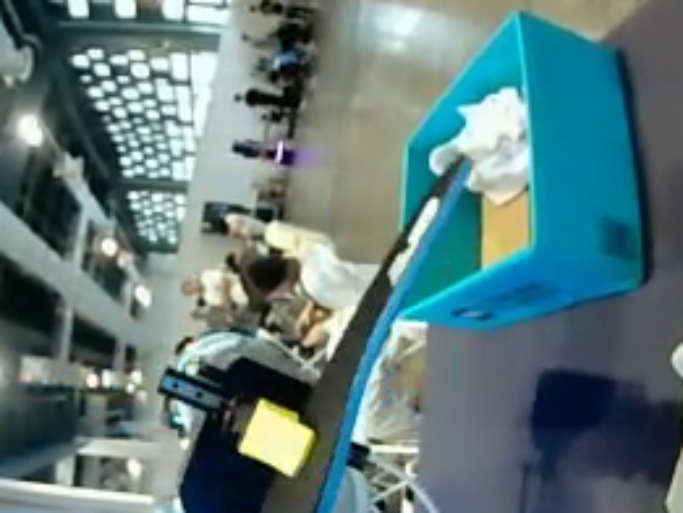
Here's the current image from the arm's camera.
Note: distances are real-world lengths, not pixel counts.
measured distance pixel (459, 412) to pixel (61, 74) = 8.32 metres.
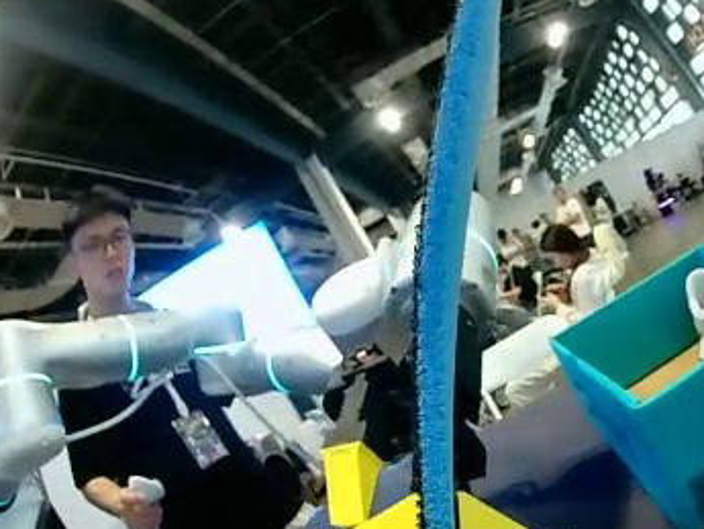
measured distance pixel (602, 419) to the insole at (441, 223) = 0.44 metres.
